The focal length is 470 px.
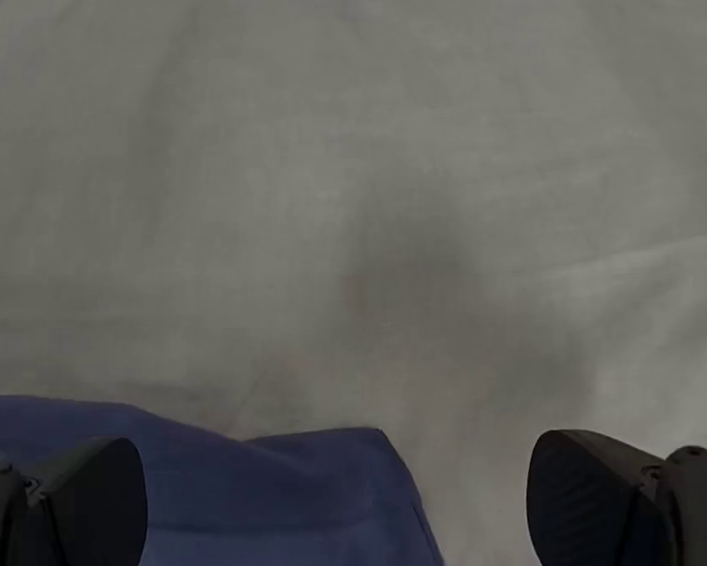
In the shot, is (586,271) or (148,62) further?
(148,62)

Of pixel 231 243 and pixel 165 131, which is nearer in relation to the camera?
pixel 231 243

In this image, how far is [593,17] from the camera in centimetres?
28.4

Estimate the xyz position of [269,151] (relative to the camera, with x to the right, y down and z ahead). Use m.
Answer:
(-0.041, -0.064, 0.222)

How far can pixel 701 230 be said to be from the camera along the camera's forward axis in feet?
0.624

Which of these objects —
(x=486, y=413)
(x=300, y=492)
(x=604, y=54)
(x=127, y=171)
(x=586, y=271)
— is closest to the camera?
(x=300, y=492)

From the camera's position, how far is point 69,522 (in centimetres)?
7.3

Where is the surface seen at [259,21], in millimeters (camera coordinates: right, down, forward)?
(-64, -178, 285)

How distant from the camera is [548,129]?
0.224 metres

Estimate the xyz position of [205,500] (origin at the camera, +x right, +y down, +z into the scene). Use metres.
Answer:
(-0.043, 0.066, 0.129)

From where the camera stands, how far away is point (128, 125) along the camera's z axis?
23.5 centimetres

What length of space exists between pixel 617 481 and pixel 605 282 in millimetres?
123

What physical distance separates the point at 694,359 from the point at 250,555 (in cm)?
17.9

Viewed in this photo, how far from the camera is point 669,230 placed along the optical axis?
0.191 meters

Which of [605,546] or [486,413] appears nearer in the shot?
[605,546]

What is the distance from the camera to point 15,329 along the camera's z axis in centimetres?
17.6

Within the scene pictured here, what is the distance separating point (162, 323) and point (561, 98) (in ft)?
0.772

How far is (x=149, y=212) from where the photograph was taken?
20.5 centimetres

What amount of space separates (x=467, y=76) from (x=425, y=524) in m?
0.226

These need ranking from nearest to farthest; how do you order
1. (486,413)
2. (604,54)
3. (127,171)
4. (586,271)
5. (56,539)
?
(56,539) < (486,413) < (586,271) < (127,171) < (604,54)

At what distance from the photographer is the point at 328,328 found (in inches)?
6.98

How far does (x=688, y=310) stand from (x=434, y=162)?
135mm

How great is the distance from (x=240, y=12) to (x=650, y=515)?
349mm
